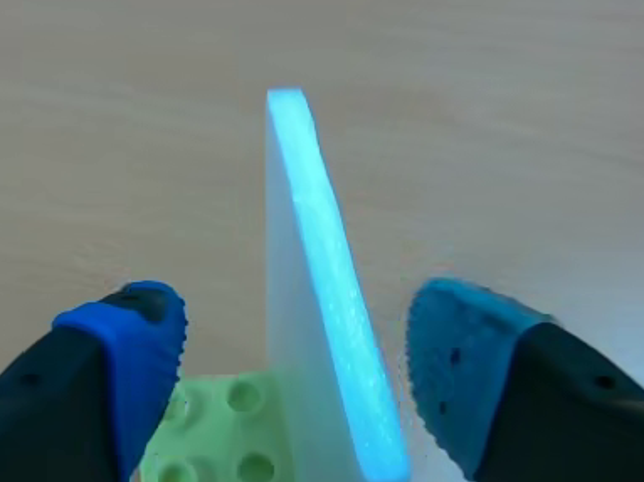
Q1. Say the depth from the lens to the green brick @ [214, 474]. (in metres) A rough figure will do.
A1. 0.15 metres

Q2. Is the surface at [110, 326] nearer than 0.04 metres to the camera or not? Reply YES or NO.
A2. NO

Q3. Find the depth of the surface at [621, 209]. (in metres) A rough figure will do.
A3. 0.23 metres

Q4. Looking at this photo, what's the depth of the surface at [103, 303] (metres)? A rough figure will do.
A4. 0.11 metres

